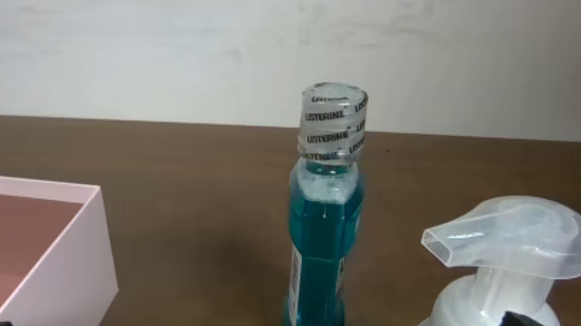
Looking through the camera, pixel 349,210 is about 221 millimetres away.
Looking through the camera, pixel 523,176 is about 543 millimetres away.
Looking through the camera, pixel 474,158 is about 577 millimetres away.
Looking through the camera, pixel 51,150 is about 532 millimetres away.
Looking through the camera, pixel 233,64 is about 585 millimetres away.
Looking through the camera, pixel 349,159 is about 217 millimetres away.
